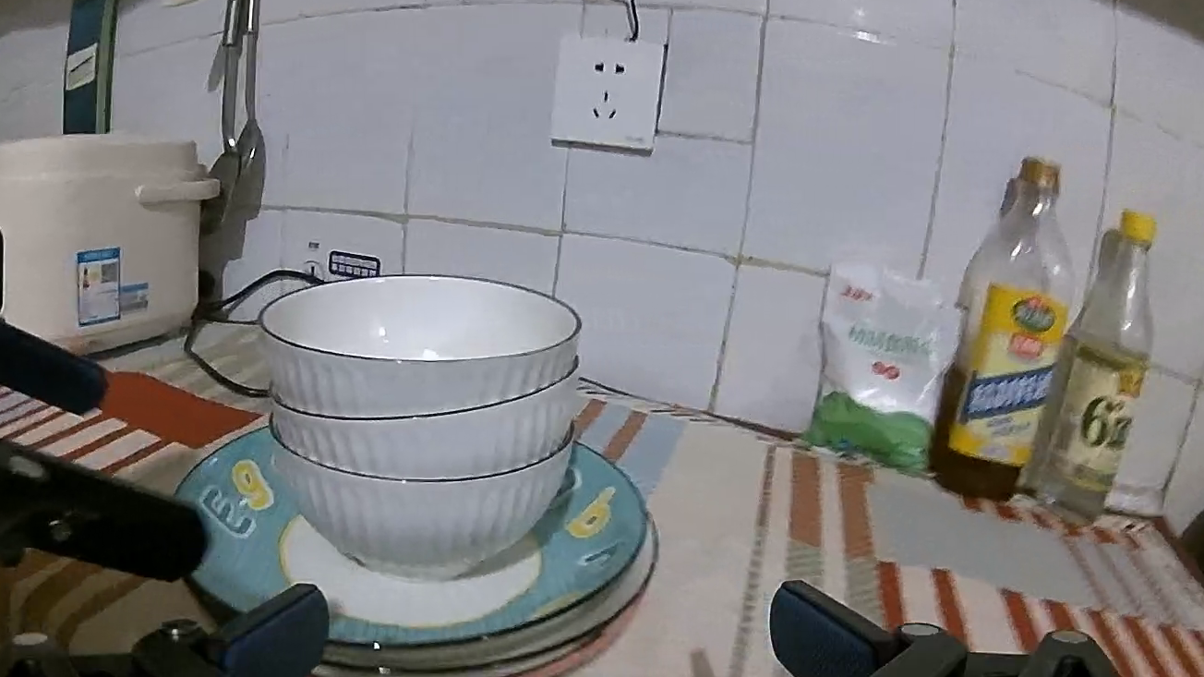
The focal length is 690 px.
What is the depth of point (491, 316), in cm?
29.5
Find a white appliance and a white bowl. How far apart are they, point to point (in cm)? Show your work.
White appliance: pixel (77, 229), depth ≈ 47.6 cm
White bowl: pixel (430, 529), depth ≈ 22.7 cm
Difference across the image ≈ 42.3 cm
Depth difference = 47.6 - 22.7 = 24.9 cm
Straight-line distance = √(difference across the image² + depth difference²) = √(42.3² + 24.9²) = 49.1 cm
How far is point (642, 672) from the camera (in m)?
0.266
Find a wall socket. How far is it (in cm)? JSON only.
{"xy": [605, 104], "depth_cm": 51.8}
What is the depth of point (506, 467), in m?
0.229
